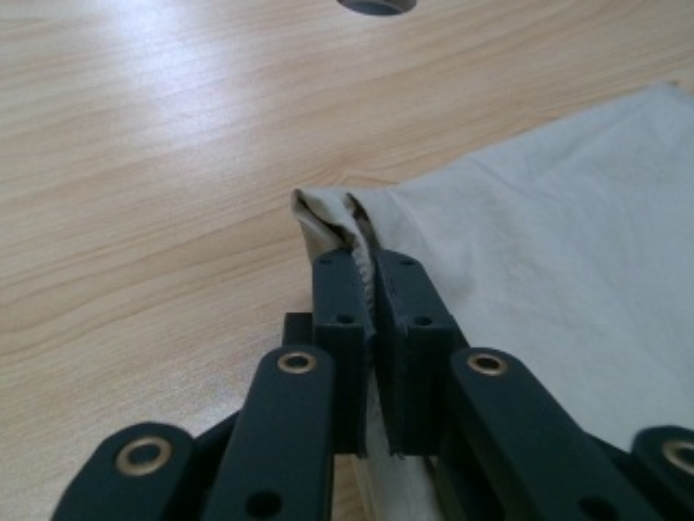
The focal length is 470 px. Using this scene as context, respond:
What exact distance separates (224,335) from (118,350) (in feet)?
0.102

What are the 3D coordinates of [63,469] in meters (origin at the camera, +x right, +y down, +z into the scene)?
(-0.072, 0.053, 0.115)

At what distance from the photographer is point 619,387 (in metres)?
0.123

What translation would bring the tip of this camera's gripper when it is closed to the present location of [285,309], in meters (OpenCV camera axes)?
(-0.023, 0.008, 0.034)

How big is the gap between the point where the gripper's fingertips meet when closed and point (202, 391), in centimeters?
5.6

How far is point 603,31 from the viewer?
27.2cm

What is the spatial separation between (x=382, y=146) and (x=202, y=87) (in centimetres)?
8.6

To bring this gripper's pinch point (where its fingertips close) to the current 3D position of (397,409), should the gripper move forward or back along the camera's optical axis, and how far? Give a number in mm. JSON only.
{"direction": "back", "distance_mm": 37}

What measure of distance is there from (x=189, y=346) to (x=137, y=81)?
136mm

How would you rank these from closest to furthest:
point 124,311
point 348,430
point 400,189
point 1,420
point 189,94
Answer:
point 348,430
point 1,420
point 124,311
point 400,189
point 189,94

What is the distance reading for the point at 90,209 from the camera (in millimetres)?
163

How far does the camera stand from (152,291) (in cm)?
14.7

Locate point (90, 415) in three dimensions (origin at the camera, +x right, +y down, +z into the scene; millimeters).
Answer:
(-70, 42, 123)

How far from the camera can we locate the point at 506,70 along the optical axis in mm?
239

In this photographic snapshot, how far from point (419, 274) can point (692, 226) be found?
13.7 centimetres

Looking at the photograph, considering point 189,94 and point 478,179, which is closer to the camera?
point 478,179

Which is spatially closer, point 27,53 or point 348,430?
point 348,430

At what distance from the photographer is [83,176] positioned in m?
0.171

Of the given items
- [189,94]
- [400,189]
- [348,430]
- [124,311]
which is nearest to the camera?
[348,430]

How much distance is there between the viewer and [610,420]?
0.377ft

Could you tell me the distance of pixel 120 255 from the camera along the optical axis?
0.154 metres

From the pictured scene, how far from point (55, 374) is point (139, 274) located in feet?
0.125

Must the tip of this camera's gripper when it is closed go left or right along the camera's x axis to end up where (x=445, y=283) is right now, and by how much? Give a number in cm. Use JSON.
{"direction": "right", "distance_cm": 2.8}

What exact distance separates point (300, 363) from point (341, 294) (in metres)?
0.019

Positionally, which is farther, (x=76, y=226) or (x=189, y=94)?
(x=189, y=94)

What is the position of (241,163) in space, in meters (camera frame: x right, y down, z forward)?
(-0.042, -0.038, 0.183)

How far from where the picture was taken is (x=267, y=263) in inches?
6.21
